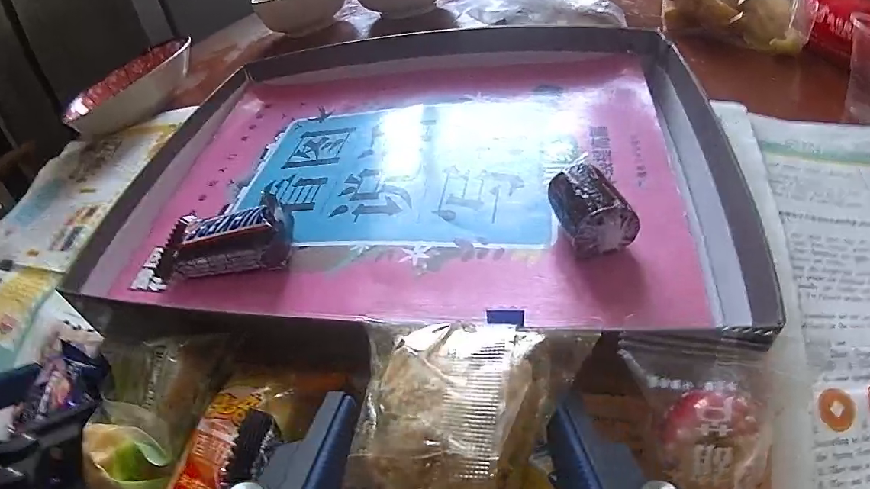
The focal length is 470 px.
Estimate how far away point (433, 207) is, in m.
0.21
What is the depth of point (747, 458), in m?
0.09
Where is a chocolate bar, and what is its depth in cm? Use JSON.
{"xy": [597, 217], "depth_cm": 15.7}
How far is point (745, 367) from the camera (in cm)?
10.7
